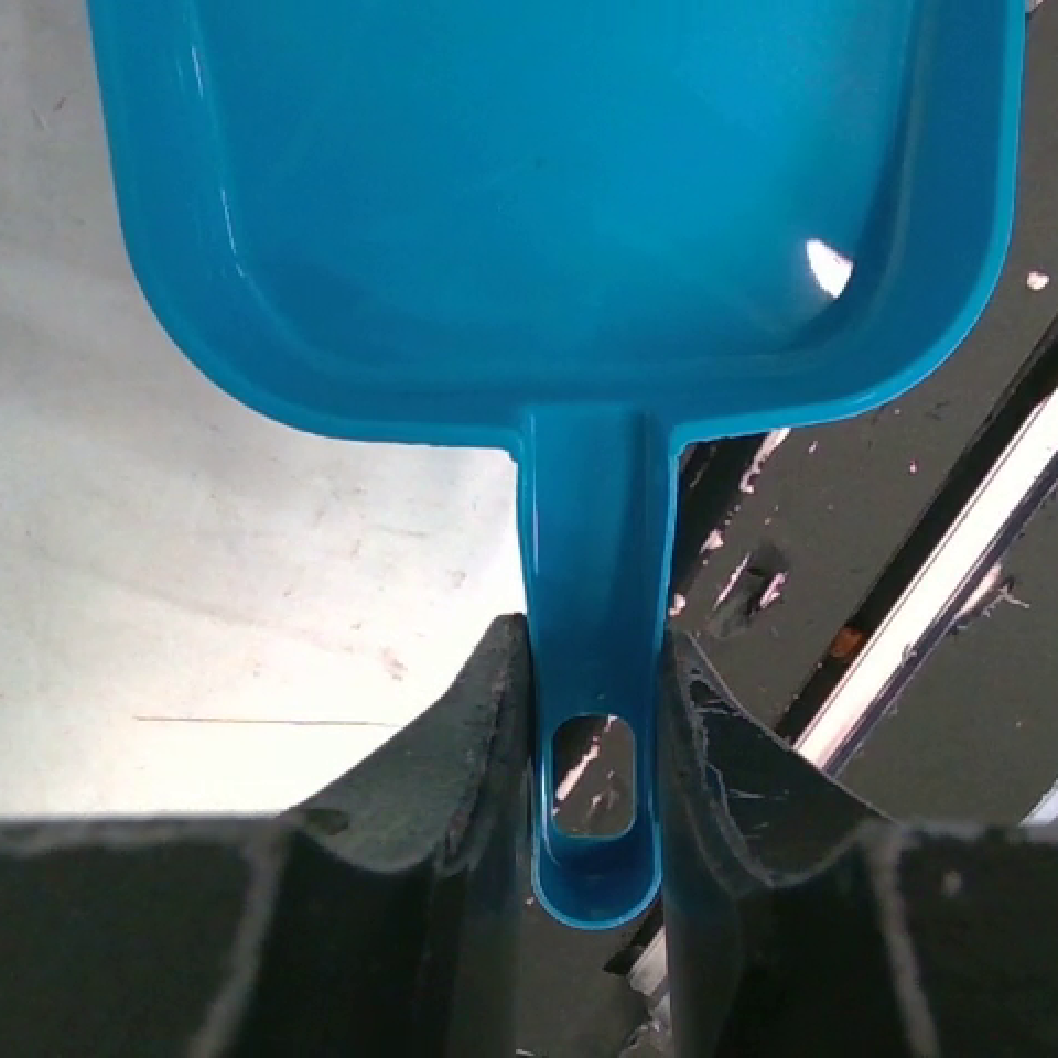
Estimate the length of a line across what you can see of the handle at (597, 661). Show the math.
True size ≈ 7.5 cm
Edge pixels: (597, 408), (597, 929)
Size in pixels = 929 − 408 = 521 px
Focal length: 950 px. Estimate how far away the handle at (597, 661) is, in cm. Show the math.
Distance from the camera = focal length × true size / size in pixels = 950 × 7.5 / 521 = 13.7 cm
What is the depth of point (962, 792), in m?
0.247
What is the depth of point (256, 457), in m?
0.191
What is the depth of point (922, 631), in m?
0.223
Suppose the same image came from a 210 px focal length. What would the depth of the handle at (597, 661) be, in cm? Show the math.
Distance from the camera = focal length × true size / size in pixels = 210 × 7.5 / 521 = 3.0 cm
